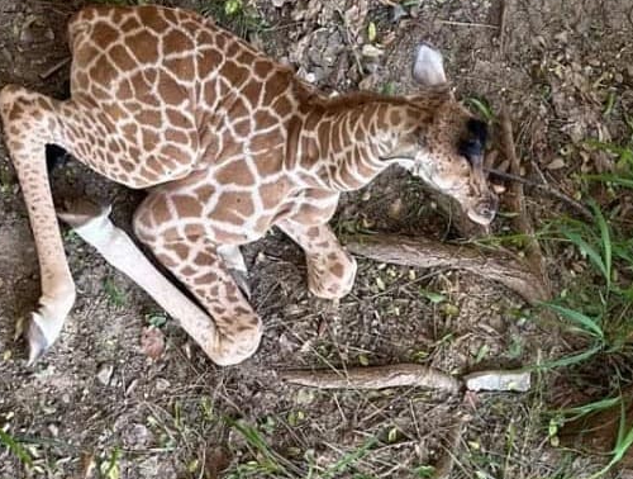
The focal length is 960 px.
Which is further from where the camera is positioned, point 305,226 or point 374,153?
point 305,226

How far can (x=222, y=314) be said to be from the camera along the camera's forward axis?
327 cm

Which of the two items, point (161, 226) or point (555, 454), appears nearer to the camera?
point (161, 226)

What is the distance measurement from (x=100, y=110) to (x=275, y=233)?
2.83 feet

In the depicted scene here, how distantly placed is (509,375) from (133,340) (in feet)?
4.51

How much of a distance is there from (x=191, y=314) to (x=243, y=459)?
0.57 meters

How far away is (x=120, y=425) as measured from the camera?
338 centimetres

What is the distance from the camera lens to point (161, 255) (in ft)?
10.3

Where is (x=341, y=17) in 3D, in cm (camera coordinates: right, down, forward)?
(9, -81, 350)

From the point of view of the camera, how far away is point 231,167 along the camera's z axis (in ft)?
9.83

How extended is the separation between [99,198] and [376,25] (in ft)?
3.92

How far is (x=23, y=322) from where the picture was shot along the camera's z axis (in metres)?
3.25

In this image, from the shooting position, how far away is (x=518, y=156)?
368 cm

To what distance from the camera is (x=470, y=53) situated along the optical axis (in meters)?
3.66

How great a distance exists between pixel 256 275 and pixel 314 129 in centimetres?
79

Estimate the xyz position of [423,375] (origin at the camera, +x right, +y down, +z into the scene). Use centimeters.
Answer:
(39, 49, 356)

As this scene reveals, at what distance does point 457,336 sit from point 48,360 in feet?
4.83

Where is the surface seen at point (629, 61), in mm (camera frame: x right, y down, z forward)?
(1225, -697, 3782)

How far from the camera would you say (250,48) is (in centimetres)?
305

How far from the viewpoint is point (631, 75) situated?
378 centimetres
